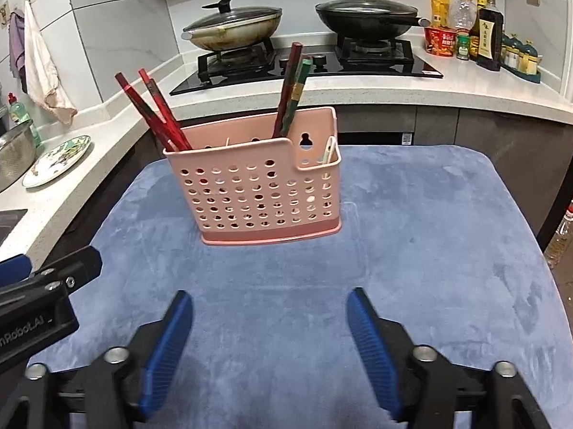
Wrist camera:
- would the pink perforated utensil holder be more than 90 millimetres across
True or false?
- true
- How far does the pink perforated utensil holder lie from the point of view of this shot in millimetres? Roughly is fine. Say it as you would aloud.
- three hundred twenty-three millimetres
- I'm trying to tell which is farther from the camera, the stove at pixel (261, 62) or the red chopstick at pixel (173, 125).
- the stove
